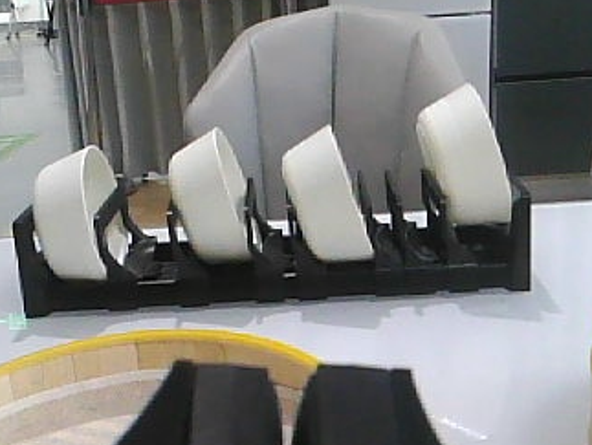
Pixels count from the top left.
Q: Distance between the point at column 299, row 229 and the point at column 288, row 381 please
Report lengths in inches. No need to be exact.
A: Approximately 10 inches.
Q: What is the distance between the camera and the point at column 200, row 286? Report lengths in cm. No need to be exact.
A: That's 71 centimeters.
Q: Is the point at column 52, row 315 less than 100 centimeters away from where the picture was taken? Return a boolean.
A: True
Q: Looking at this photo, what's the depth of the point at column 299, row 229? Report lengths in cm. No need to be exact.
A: 73 centimeters.
